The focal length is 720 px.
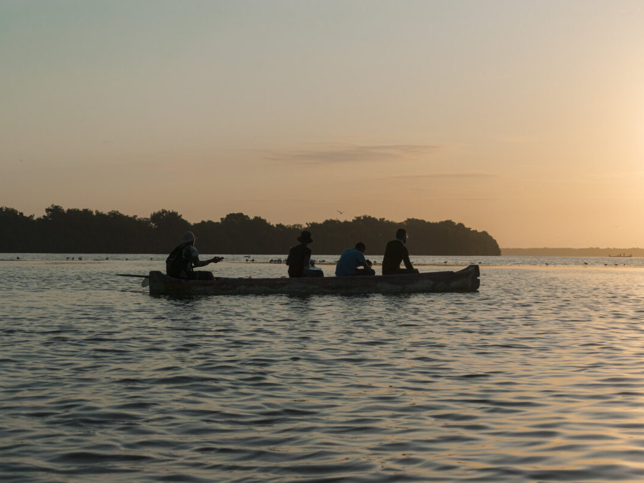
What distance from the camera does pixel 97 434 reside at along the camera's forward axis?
645cm

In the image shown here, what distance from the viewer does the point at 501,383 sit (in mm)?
9001

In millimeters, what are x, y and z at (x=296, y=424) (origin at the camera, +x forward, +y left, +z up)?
(6841, 241, -1736)

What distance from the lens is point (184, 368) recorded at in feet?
32.9

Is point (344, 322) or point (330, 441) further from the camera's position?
point (344, 322)

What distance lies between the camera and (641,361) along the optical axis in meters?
11.0

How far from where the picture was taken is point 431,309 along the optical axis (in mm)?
20730

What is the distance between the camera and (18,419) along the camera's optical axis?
6940mm

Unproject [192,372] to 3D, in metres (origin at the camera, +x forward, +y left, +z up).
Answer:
(9.72, 1.75, -1.76)

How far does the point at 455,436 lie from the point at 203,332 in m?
8.95

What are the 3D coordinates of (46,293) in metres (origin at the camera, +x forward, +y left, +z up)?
(27.30, 10.44, -1.96)

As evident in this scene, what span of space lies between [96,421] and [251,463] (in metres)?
2.11

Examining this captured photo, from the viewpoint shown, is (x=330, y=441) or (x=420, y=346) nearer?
(x=330, y=441)

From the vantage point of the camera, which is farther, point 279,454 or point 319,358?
point 319,358

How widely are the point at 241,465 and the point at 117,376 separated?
4.37m

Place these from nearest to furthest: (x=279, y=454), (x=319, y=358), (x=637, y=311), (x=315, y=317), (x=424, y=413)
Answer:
(x=279, y=454) < (x=424, y=413) < (x=319, y=358) < (x=315, y=317) < (x=637, y=311)

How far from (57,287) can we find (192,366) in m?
23.0

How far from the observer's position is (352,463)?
18.2ft

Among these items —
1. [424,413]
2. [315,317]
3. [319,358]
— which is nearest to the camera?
[424,413]

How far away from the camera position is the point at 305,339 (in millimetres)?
13557

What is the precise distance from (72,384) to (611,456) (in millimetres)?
6174

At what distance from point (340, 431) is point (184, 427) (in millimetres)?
1445

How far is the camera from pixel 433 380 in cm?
923
